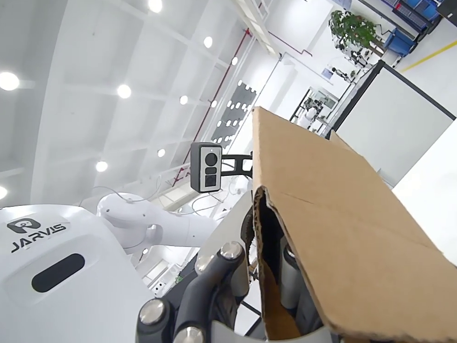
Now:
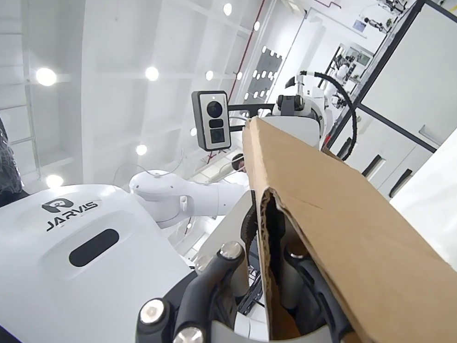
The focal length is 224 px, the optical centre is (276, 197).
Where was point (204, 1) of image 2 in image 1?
[186, 31]
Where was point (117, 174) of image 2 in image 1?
[71, 189]
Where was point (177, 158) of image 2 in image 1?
[139, 178]
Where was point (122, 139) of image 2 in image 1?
[80, 154]
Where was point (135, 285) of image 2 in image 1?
[98, 315]
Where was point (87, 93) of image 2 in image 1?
[49, 104]
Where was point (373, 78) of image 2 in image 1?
[340, 122]
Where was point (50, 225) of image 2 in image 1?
[15, 247]
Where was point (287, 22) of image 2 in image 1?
[263, 61]
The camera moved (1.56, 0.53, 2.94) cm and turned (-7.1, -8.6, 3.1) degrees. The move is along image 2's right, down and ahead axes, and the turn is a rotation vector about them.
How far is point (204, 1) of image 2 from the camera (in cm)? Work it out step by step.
Same point in image 1: (186, 31)
Lens distortion: too large to triangulate
Estimated depth ≈ 433.2 cm
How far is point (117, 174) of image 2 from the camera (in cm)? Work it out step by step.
Same point in image 1: (71, 189)
Lens distortion: small
Corrected for the turn = (71, 189) rotated by (7.1, 8.6, -3.1) degrees = (123, 173)
Parallax in x = 123 - 117 = 6 px, too small to triangulate
Estimated depth ≈ 470.3 cm
